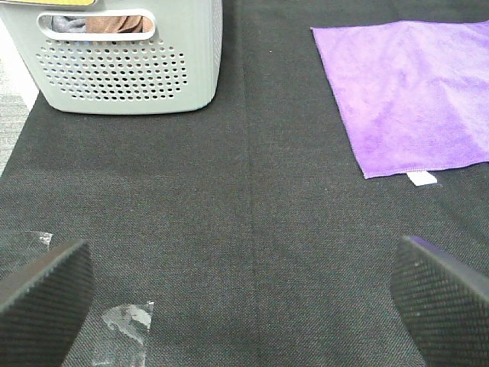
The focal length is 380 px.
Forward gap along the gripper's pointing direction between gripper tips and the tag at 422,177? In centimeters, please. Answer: 29.0 cm
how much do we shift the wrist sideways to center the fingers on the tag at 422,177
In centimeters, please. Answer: 20.5 cm right
